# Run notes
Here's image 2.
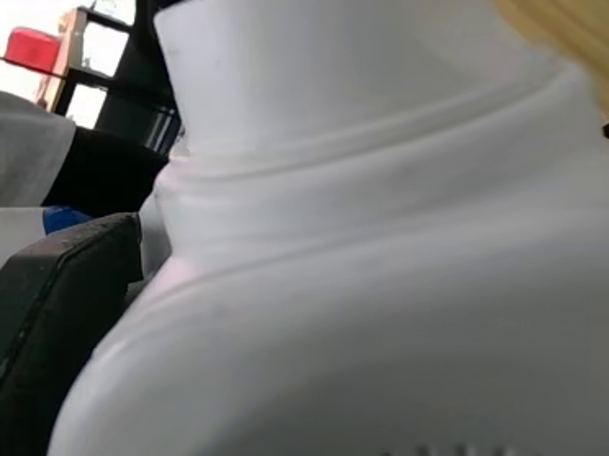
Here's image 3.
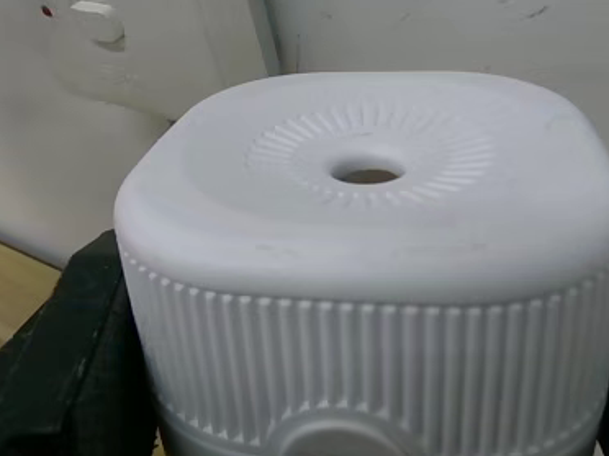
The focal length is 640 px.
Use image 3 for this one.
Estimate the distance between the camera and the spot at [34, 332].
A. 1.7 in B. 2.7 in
B
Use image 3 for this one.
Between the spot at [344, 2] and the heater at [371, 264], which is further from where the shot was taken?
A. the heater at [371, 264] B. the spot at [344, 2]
B
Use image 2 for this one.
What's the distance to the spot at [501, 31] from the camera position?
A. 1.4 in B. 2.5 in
B
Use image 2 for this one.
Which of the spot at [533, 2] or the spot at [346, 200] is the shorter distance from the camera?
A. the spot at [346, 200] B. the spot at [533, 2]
A
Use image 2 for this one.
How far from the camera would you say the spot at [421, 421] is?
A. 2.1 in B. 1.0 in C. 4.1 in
A
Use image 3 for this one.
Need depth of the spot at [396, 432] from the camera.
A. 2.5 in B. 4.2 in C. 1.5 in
A
